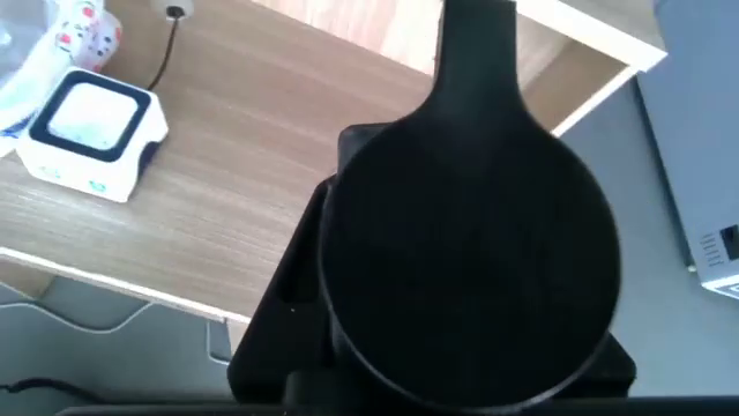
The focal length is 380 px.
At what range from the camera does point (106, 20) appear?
0.411 meters

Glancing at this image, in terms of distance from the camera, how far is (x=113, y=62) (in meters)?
0.460

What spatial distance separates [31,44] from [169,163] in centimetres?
19.4

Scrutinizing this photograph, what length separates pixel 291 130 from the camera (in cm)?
49.5

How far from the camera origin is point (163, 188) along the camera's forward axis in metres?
0.417

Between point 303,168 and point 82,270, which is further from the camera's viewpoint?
point 303,168

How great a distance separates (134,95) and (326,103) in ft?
0.765

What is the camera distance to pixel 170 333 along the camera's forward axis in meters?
0.913

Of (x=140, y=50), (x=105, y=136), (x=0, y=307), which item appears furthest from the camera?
(x=0, y=307)

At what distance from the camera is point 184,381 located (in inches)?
34.93

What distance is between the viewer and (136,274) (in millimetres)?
377

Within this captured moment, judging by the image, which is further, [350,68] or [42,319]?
[42,319]

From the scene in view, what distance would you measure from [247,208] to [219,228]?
0.124ft

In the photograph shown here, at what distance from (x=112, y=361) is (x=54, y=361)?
113mm

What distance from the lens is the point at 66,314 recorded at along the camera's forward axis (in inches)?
34.17

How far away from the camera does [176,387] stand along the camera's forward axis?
0.878 meters

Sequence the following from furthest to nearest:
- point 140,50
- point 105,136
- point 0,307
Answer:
point 0,307 → point 140,50 → point 105,136

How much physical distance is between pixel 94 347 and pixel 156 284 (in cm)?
68.5

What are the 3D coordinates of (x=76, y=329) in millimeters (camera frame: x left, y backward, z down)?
(676, -863, 284)

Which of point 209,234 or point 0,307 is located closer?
point 209,234

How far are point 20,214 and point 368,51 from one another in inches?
18.79

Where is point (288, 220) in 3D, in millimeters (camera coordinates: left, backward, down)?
(95, -447, 15)

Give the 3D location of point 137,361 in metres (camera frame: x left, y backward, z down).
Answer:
(0.541, -0.875, 0.361)
